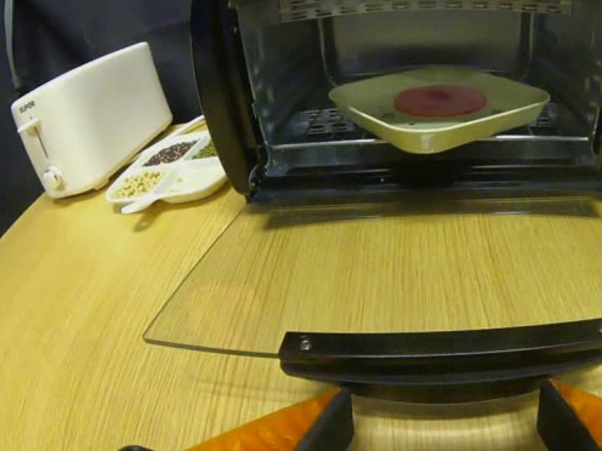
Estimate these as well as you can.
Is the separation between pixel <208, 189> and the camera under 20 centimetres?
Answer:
no
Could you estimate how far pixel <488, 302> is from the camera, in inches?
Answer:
7.1 inches
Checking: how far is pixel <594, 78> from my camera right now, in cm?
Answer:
18.0 centimetres
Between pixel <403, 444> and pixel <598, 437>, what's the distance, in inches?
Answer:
3.3 inches
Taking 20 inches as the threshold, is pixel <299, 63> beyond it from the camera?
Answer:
no
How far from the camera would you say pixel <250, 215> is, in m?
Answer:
0.307 metres
